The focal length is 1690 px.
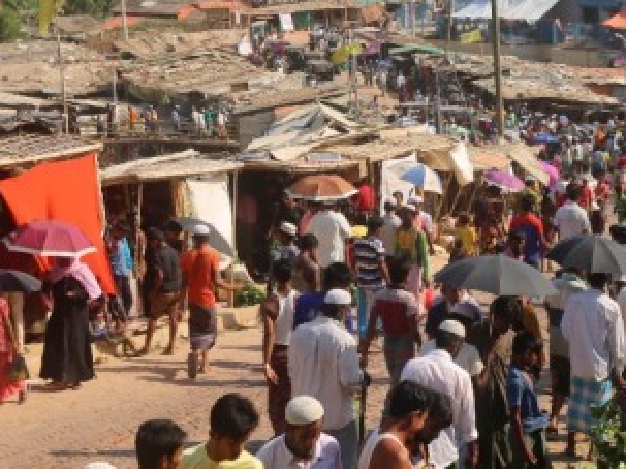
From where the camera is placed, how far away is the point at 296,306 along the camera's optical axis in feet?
32.5

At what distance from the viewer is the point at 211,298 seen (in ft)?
44.1

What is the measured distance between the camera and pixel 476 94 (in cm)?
4818

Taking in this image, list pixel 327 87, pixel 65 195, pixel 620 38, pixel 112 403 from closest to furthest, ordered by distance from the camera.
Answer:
pixel 112 403 → pixel 65 195 → pixel 327 87 → pixel 620 38

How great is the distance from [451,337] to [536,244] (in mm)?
7996

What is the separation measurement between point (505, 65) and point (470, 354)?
4146cm

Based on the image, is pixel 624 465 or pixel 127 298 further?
pixel 127 298

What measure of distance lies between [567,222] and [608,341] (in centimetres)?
660

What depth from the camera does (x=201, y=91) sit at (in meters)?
34.3

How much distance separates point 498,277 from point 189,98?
23.9 meters

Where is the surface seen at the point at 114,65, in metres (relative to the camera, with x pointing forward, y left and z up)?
(37.60, 4.39, 3.75)

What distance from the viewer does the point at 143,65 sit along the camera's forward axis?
3692cm

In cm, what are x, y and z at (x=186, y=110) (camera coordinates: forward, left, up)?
(3439, 255, 251)

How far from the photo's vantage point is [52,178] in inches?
602

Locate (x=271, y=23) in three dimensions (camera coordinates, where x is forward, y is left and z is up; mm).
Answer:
(64944, 1580, 8073)

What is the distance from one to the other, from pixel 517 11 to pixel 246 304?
2124 inches

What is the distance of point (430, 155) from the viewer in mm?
22764

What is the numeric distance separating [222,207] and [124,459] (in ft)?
23.6

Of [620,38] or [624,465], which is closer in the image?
[624,465]

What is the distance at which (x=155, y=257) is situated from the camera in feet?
47.5

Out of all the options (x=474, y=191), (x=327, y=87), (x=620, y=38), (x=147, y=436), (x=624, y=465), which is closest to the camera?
(x=147, y=436)

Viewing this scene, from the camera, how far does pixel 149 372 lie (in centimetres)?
1428

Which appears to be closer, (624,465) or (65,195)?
(624,465)
